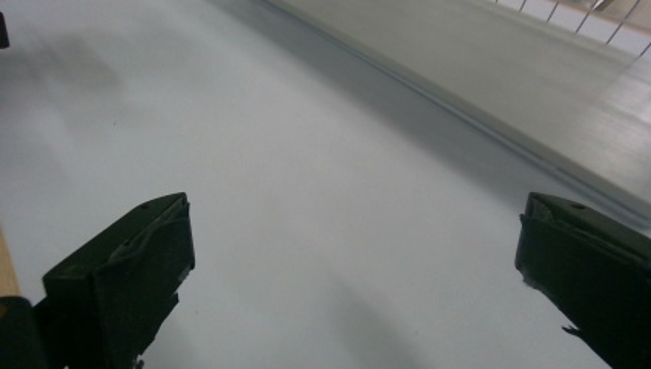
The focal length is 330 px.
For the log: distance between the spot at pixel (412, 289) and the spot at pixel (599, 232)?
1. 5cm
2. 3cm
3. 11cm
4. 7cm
3

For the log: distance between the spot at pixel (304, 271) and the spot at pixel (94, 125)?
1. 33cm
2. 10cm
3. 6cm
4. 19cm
4

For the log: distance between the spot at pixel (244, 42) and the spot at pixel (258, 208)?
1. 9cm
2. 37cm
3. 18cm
3

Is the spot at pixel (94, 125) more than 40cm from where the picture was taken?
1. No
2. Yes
1

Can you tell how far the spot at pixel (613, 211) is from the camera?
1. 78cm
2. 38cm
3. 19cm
3

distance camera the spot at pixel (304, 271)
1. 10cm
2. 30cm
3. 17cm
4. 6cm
3

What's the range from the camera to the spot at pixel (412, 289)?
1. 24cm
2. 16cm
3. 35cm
2

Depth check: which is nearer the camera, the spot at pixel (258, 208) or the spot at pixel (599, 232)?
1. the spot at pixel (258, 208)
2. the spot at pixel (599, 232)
2

